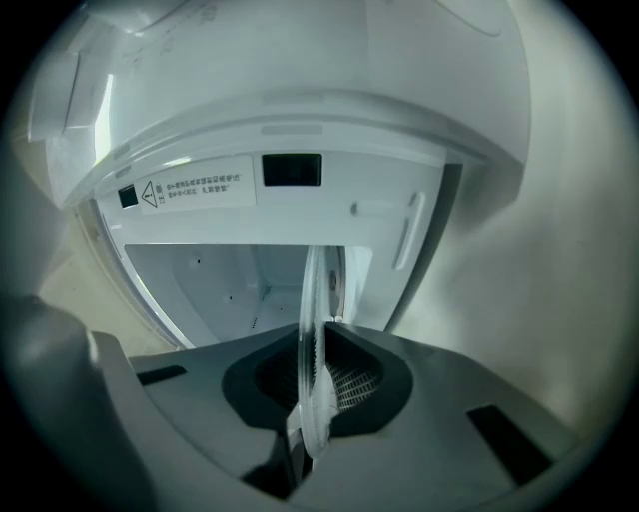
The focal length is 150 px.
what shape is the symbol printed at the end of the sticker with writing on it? it's a triangle with an exclamation mark inside.
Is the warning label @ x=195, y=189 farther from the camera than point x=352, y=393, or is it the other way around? point x=352, y=393
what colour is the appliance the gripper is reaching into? white
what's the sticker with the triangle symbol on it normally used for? warning people about a hazard
